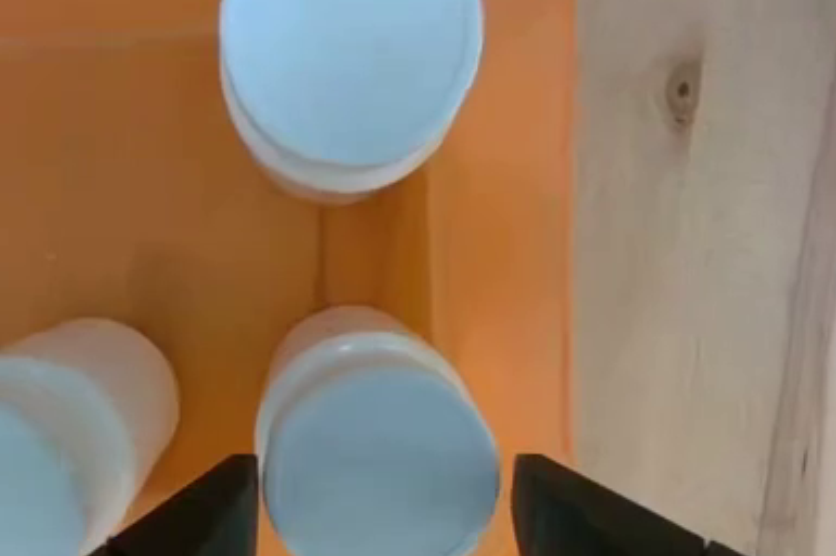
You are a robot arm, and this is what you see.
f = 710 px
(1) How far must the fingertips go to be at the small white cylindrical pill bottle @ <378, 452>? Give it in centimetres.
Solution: approx. 1.0 centimetres
